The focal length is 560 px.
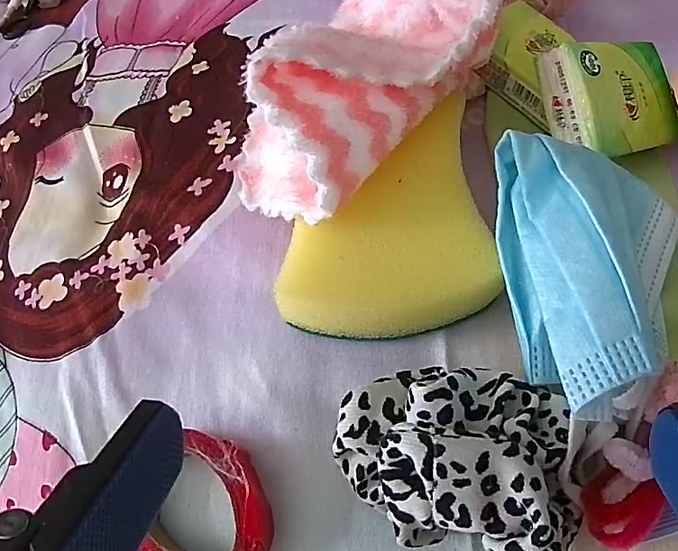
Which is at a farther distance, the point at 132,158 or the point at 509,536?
the point at 132,158

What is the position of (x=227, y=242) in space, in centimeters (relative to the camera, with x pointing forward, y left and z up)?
(22.5, 4.6, 1.3)

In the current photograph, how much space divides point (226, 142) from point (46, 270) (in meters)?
0.10

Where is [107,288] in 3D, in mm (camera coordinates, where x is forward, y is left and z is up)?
(225, 100, -6)

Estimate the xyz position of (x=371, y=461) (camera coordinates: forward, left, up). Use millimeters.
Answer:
(163, -9, -57)

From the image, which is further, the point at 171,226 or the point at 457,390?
the point at 171,226

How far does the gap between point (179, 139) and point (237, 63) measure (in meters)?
0.05

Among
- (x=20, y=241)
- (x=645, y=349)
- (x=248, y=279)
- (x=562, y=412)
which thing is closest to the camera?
(x=645, y=349)

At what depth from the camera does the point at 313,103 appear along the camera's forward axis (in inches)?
6.62

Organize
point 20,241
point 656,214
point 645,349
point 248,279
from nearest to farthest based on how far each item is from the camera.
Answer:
point 645,349, point 656,214, point 248,279, point 20,241

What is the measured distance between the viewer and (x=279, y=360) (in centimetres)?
20.0

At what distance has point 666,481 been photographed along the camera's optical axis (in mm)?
90

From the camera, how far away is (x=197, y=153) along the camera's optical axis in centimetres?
25.0

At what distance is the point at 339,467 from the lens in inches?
7.17

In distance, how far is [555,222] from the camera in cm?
15.1

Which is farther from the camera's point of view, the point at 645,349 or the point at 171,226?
the point at 171,226

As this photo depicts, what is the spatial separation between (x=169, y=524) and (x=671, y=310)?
19.3 centimetres

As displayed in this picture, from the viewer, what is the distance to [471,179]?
0.22m

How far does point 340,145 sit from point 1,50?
299 millimetres

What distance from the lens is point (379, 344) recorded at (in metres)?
0.20

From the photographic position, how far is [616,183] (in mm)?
163

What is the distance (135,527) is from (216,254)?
14.7cm

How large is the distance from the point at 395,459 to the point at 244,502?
0.181 ft
